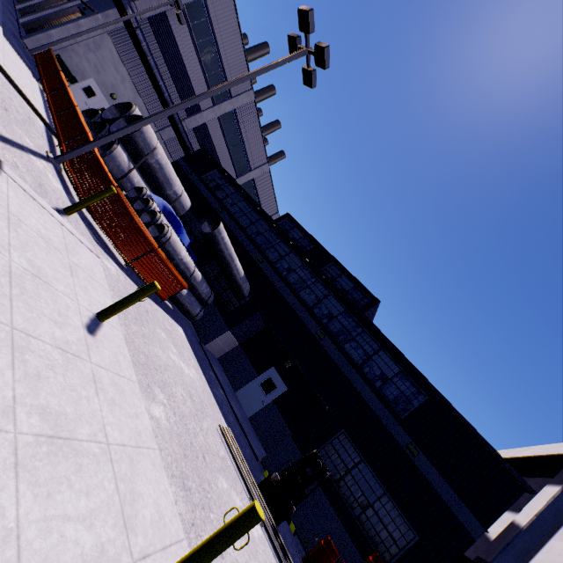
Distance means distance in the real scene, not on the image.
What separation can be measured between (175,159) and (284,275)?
1961 cm

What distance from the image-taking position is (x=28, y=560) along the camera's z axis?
203 cm

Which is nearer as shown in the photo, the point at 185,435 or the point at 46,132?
the point at 185,435

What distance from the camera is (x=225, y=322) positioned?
15.4m

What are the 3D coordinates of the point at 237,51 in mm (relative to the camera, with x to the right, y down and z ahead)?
(-3845, -20315, 24859)

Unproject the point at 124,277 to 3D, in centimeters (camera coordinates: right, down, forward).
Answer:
(-494, -12, 885)

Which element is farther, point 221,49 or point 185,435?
point 221,49

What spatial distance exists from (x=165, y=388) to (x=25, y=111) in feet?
33.7

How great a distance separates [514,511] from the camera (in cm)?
1207

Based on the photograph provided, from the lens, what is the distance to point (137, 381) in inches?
220

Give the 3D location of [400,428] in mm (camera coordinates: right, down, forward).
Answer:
(4870, 6020, 11500)

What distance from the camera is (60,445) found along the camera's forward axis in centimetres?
284

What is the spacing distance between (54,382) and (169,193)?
51.8 ft

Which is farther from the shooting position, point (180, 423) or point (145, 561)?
point (180, 423)

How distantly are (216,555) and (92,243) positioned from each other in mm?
7809

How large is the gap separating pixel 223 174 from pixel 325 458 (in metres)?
20.8

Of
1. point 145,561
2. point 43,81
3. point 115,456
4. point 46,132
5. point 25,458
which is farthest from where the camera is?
point 43,81

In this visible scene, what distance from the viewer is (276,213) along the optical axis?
4053 centimetres

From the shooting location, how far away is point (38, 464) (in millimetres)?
2510

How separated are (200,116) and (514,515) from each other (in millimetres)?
34111

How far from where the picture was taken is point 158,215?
1234 cm

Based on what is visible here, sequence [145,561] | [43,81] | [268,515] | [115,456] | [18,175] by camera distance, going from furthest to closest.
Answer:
1. [43,81]
2. [268,515]
3. [18,175]
4. [115,456]
5. [145,561]

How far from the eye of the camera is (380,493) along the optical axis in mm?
10570
